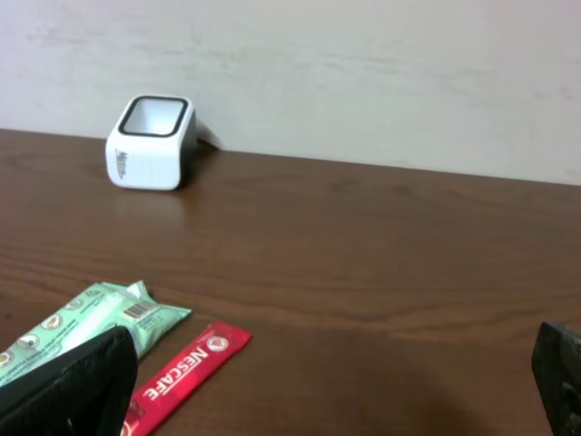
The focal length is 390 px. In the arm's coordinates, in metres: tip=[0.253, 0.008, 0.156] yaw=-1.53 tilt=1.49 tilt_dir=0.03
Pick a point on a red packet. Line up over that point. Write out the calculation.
Red packet: at (155, 400)
Spot straight below the gripper: below the image
Gap right in the image ≈ -0.100 m
Gap up in the image ≈ 0.091 m
Image right, in the arm's axes = (cos(yaw), sin(yaw)) = (cos(-1.53), sin(-1.53)) = (0.041, -0.999)
Image up, in the arm's axes = (-sin(yaw), cos(yaw)) = (0.999, 0.041)
Move = gap right · image right + gap up · image up = -0.100 · (0.041, -0.999) + 0.091 · (0.999, 0.041) = (0.087, 0.104) m
Target = tip + move = (0.253, 0.008) + (0.087, 0.104) = (0.340, 0.112) m
Length of the move = √(0.087² + 0.104²) = 0.136 m
Lined up to begin with (within 0.02 m)? 0.136 ≥ 0.02, so no
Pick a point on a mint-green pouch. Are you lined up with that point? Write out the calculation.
Mint-green pouch: at (111, 304)
Spot straight below the gripper: below the image
Gap right in the image ≈ -0.154 m
Gap up in the image ≈ 0.155 m
Image right, in the arm's axes = (cos(yaw), sin(yaw)) = (cos(-1.53), sin(-1.53)) = (0.041, -0.999)
Image up, in the arm's axes = (-sin(yaw), cos(yaw)) = (0.999, 0.041)
Move = gap right · image right + gap up · image up = -0.154 · (0.041, -0.999) + 0.155 · (0.999, 0.041) = (0.149, 0.160) m
Target = tip + move = (0.253, 0.008) + (0.149, 0.160) = (0.402, 0.168) m
Length of the move = √(0.149² + 0.160²) = 0.219 m
Lined up (within 0.02 m)? 0.219 ≥ 0.02, so no
